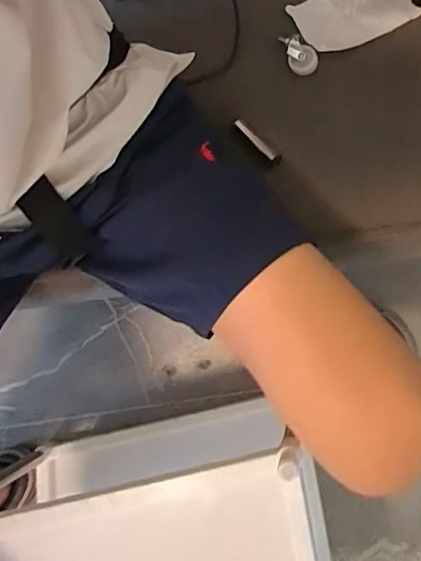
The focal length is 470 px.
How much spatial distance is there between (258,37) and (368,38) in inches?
6.14

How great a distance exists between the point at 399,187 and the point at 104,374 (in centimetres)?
62.4

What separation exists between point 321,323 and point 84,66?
28.3 centimetres

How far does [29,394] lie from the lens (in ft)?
3.217

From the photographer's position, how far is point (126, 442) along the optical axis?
0.892 meters

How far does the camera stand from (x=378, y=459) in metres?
0.397

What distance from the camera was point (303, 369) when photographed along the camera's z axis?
42.3 centimetres

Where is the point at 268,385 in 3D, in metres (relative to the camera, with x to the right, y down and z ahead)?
(0.058, 0.080, 0.442)

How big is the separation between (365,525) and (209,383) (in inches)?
13.11

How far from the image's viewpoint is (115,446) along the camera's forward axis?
89.2 cm

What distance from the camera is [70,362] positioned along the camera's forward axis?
0.971 meters

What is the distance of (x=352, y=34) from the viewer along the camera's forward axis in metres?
0.553

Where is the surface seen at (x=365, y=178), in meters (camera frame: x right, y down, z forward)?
(0.213, -0.141, 0.591)

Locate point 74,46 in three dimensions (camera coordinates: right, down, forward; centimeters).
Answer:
(-9.9, -17.8, 34.1)

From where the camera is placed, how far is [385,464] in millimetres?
395

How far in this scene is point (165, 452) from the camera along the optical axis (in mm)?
843
